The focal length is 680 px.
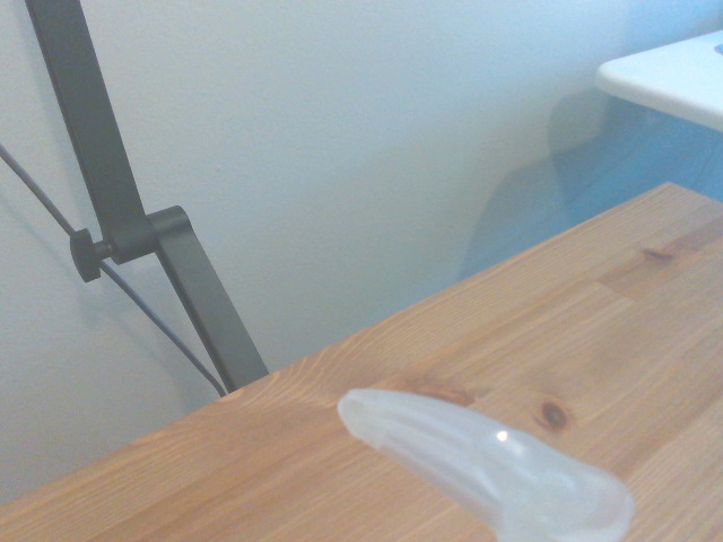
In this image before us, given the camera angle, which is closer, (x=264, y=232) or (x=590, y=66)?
(x=264, y=232)

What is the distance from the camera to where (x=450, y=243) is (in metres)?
0.842

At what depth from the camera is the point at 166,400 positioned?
682 millimetres

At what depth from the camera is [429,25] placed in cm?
64.6

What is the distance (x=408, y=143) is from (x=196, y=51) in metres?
0.259

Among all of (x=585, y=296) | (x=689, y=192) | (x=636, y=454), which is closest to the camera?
(x=636, y=454)

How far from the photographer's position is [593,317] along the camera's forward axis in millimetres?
434

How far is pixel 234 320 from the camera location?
16.76 inches

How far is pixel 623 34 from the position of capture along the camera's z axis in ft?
2.767

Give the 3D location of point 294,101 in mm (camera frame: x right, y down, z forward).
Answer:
(-55, -155, 595)

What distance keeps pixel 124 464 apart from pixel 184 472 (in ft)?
0.098

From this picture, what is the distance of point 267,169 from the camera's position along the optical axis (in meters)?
0.615

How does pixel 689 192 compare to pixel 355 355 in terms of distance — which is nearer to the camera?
pixel 355 355

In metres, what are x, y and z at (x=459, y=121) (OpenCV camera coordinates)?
(0.109, -0.171, 0.740)

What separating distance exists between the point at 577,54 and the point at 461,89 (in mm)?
186

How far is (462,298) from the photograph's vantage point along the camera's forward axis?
17.59 inches

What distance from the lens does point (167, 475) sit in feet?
1.072

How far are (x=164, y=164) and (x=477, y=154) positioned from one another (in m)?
0.379

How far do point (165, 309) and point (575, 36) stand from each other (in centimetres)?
54.8

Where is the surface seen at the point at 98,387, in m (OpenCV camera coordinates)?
(-0.235, 0.099, 0.625)

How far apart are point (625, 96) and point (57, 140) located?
52.7cm

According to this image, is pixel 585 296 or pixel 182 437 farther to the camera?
pixel 585 296

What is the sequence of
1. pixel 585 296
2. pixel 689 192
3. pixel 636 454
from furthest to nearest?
1. pixel 689 192
2. pixel 585 296
3. pixel 636 454
